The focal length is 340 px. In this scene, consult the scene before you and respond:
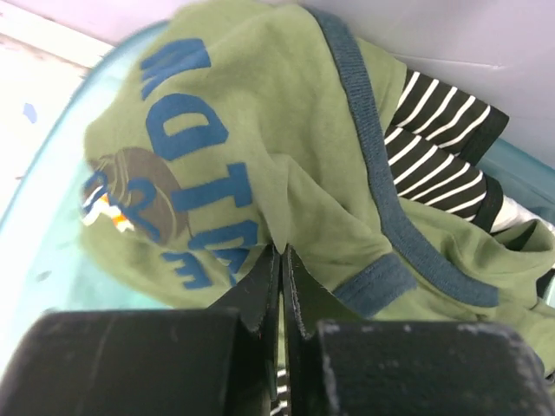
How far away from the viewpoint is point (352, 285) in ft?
0.45

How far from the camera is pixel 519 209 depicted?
0.18m

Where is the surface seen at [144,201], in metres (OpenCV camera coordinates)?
(-0.048, -0.004, 0.116)

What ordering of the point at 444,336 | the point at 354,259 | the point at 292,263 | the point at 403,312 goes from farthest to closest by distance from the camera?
1. the point at 403,312
2. the point at 354,259
3. the point at 292,263
4. the point at 444,336

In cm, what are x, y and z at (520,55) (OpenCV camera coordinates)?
(9.2, -6.1, 13.1)

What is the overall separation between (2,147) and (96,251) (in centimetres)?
13.4

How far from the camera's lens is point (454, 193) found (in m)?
0.17

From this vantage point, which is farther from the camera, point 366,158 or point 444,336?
point 366,158

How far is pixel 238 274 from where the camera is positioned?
13.0 cm

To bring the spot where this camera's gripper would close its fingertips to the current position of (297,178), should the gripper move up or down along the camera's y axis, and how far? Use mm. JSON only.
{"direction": "up", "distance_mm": 31}

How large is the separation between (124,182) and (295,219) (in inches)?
2.44

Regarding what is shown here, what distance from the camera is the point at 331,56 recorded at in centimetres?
13.3

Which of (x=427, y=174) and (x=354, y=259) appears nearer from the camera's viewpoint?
(x=354, y=259)

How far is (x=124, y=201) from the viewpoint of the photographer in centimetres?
11.9

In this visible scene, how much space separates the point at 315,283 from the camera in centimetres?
9.9

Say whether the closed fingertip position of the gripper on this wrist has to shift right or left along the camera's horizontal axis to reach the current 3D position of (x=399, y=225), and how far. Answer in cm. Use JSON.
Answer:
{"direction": "right", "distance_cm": 5.4}

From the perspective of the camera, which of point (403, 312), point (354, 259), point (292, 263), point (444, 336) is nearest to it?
point (444, 336)

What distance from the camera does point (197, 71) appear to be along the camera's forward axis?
0.11m

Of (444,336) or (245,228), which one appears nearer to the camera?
(444,336)

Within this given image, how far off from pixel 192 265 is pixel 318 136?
74mm

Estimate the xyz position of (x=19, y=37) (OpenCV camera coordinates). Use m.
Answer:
(-0.169, -0.112, 0.216)

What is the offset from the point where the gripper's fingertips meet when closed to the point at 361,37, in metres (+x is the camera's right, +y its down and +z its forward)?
(0.036, -0.097, 0.003)

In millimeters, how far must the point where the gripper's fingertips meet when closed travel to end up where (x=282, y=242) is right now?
28

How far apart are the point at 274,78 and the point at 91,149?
0.231 feet

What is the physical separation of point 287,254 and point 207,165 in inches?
1.69

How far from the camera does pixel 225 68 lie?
11.7 centimetres

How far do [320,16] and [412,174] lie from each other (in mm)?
83
